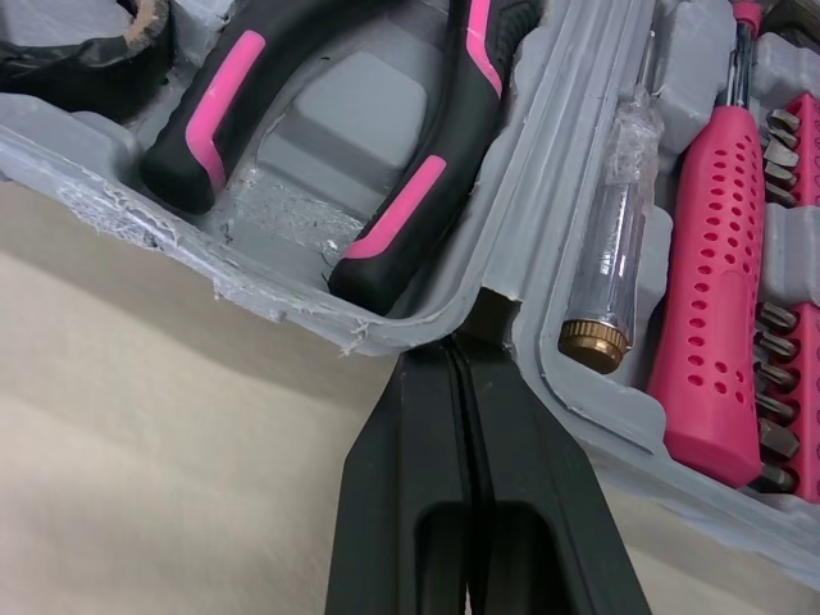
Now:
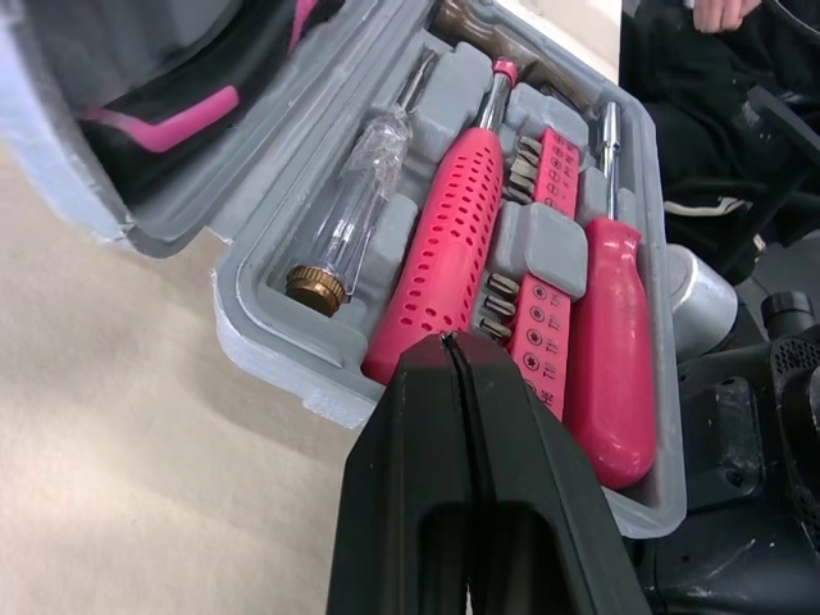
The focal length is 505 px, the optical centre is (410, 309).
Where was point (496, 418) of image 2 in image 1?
on the gripper
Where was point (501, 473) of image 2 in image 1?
on the gripper
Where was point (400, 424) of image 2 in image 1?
on the gripper
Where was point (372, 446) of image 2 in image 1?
on the gripper
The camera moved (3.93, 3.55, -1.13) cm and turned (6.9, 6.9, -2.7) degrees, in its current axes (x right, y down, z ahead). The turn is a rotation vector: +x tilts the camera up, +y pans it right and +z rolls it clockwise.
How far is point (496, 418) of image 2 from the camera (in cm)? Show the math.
In image 1: it moves with the camera, so can't triangulate
Depth ≈ 6.4 cm
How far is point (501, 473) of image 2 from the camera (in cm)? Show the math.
In image 1: it moves with the camera, so can't triangulate
Depth ≈ 5.8 cm
